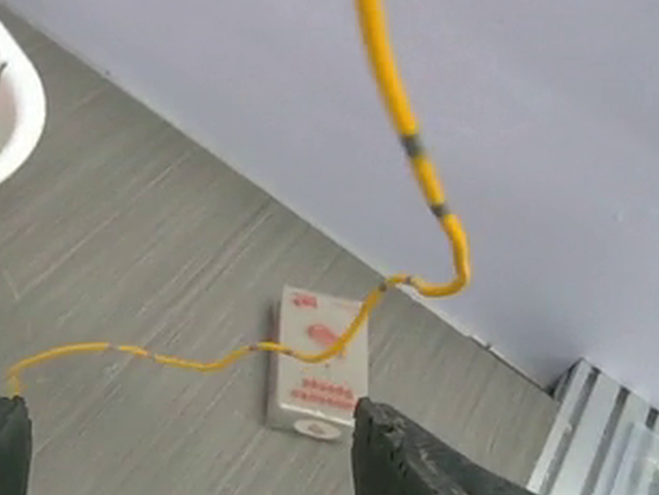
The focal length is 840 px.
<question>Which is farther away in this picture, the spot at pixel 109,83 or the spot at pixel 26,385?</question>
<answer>the spot at pixel 109,83</answer>
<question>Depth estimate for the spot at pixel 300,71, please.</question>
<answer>about 71.8 cm</answer>
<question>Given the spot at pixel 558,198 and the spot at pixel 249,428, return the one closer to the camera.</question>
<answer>the spot at pixel 249,428</answer>
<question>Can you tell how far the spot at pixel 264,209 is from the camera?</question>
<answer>about 72.5 cm</answer>
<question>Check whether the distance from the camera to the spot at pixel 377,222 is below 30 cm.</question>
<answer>nope</answer>
